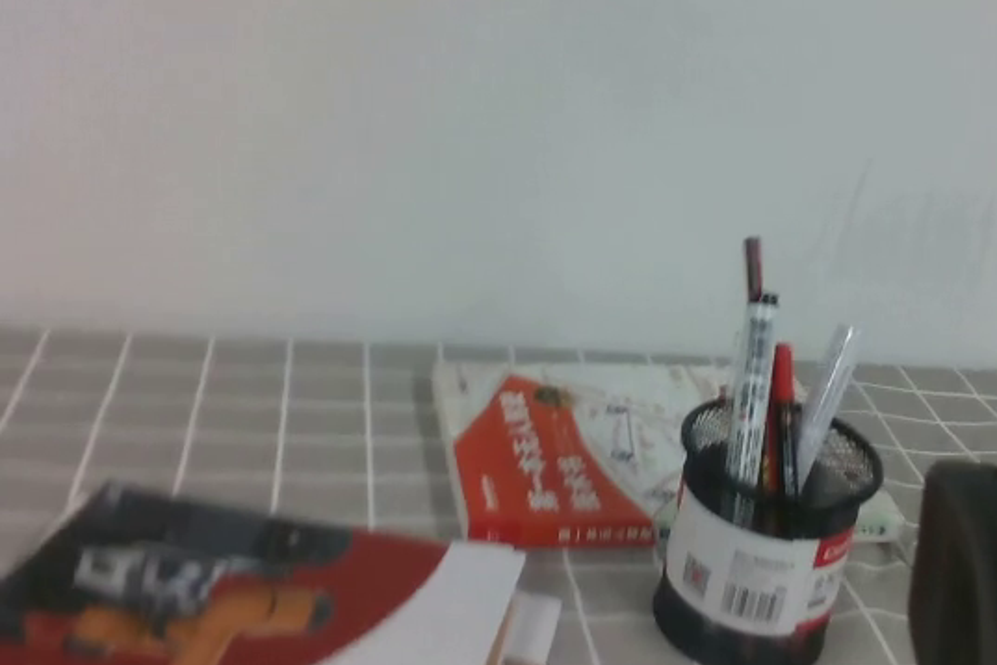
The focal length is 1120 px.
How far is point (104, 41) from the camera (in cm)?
63.2
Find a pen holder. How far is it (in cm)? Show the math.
Pixel: (749, 587)
Endpoints: (672, 528), (846, 558)
Size in pixels = √((846 - 672)² + (558 - 528)²) = 177 px
True size ≈ 7.6 cm
Depth = focal length · true size / size in pixels = 1120 · 7.6 / 177 = 48.1 cm
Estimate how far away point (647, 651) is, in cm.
50.8
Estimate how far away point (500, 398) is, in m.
0.67
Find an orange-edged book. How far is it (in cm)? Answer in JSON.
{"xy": [162, 617], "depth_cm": 47.0}
